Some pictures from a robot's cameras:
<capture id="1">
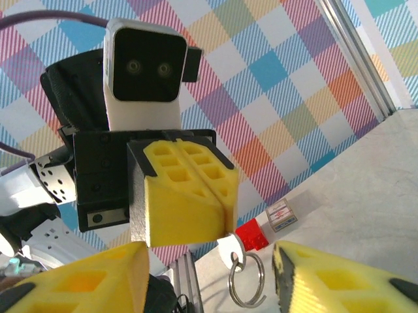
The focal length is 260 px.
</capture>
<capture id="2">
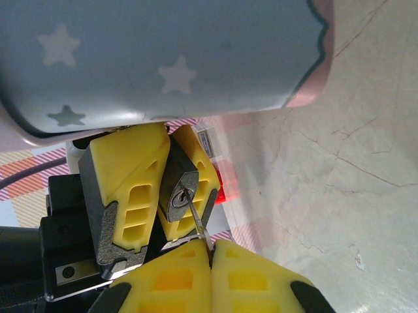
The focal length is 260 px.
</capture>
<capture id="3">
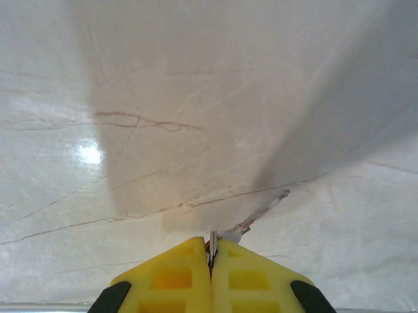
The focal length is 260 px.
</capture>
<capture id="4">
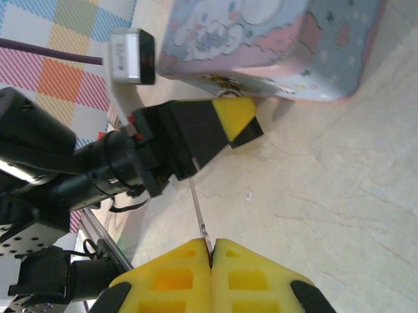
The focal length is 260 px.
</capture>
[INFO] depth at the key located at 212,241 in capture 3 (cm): 8.5
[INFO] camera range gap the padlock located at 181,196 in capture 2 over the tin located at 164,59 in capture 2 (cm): 6.0
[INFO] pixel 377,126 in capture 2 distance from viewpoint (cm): 8.5
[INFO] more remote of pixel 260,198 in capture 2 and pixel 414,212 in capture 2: pixel 260,198 in capture 2
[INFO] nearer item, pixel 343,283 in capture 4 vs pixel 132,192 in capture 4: pixel 343,283 in capture 4
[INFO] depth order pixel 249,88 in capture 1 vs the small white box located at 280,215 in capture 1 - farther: pixel 249,88 in capture 1
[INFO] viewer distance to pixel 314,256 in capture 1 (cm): 7.6
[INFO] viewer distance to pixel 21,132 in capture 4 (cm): 17.2
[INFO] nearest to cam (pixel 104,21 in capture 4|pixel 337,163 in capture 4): pixel 337,163 in capture 4
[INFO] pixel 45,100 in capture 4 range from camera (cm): 62.5
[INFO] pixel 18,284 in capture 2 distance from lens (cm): 17.3
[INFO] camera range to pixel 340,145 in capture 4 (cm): 17.5
